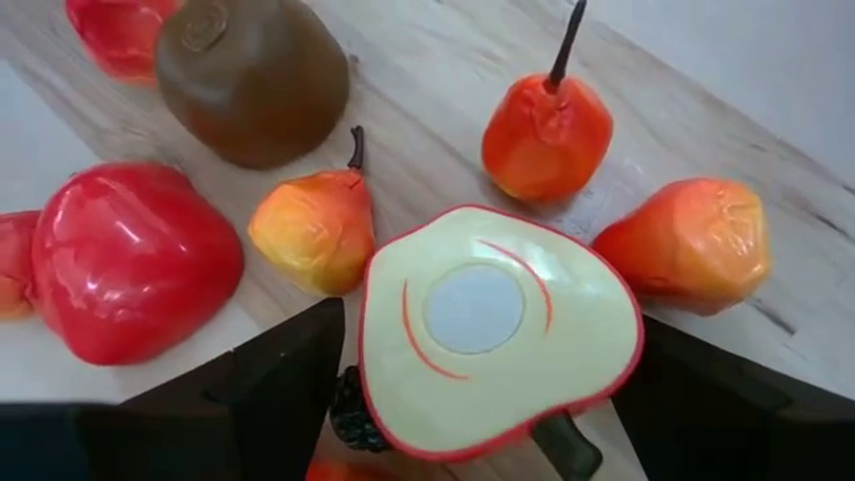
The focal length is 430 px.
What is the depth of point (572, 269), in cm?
8.6
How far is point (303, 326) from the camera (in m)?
0.09
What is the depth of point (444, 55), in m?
0.13
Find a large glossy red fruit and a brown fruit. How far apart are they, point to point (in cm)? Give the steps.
Large glossy red fruit: at (135, 262), depth: about 11.4 cm
Brown fruit: at (254, 78), depth: about 10.9 cm
Difference across the image: about 5.8 cm
Depth difference = 11.4 - 10.9 = 0.5 cm
Straight-line distance = sqrt(difference across the image^2 + depth difference^2) = sqrt(5.8^2 + 0.5^2) = 5.8 cm
